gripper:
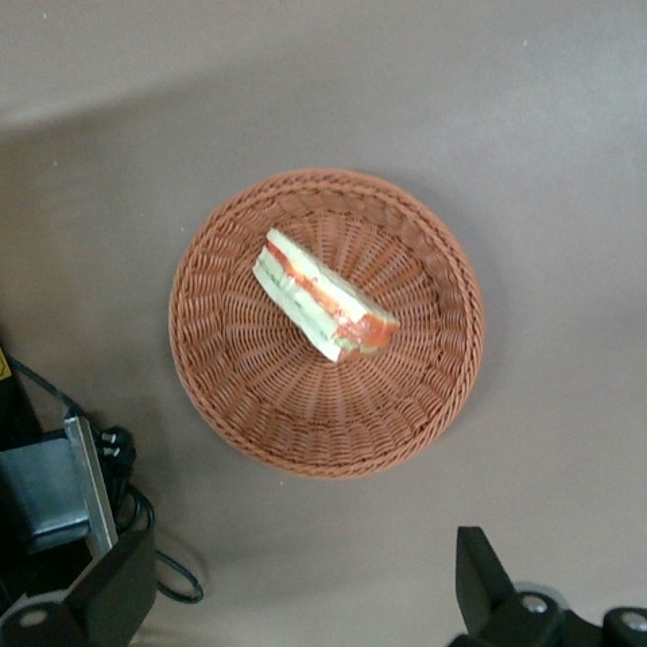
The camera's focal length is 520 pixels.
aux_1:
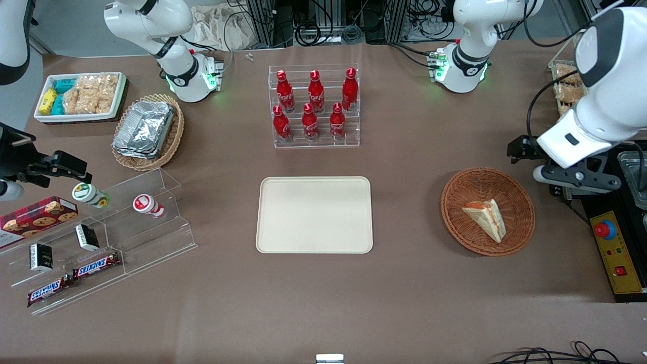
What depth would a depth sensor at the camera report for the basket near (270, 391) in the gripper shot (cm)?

Close to 54.1 centimetres.

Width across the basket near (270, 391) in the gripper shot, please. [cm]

Looks like 29.1 centimetres.

